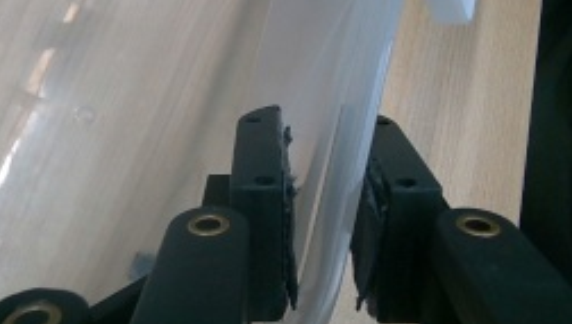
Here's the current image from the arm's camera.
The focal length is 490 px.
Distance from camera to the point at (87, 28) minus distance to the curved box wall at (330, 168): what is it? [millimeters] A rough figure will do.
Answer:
~95 mm
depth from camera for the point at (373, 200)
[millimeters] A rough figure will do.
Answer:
~86 mm
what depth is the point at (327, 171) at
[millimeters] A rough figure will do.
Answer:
~90 mm
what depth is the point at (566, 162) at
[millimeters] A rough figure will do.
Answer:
~234 mm
